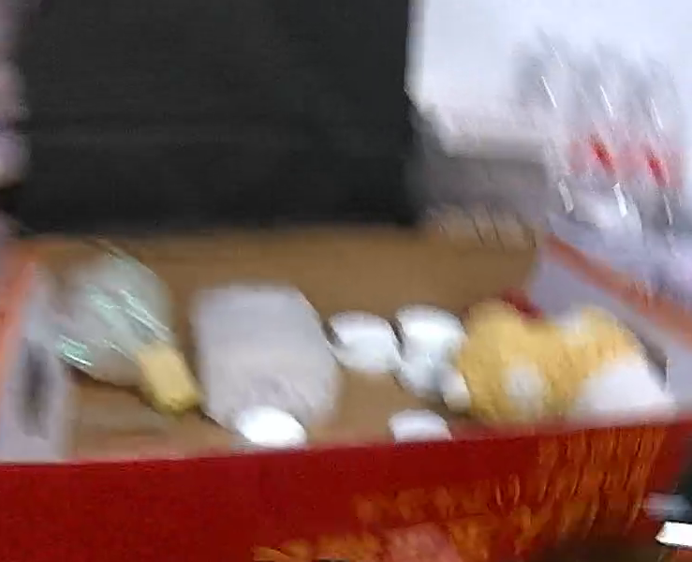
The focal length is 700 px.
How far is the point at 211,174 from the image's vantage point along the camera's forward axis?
1.456 feet

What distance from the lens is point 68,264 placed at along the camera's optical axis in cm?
36.4

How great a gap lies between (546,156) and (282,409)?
268 millimetres

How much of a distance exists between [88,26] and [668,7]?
52.9 cm

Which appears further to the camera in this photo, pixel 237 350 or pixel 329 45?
pixel 329 45

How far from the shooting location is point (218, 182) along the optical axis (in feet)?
1.464

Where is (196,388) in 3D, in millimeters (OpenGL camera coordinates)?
(-72, -51, -327)

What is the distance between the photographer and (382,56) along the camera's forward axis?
44.6cm

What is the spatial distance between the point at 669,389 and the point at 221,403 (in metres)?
0.228

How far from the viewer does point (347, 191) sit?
468 millimetres

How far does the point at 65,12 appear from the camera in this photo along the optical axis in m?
0.392

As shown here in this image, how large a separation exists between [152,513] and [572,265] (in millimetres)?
324

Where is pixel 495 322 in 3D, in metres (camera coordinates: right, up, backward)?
(0.076, -0.020, -0.350)

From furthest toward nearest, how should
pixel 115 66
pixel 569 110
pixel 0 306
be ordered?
1. pixel 569 110
2. pixel 115 66
3. pixel 0 306

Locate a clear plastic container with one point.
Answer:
(262, 356)

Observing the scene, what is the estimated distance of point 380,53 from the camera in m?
0.445

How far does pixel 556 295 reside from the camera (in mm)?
436

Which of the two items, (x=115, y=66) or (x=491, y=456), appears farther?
(x=115, y=66)
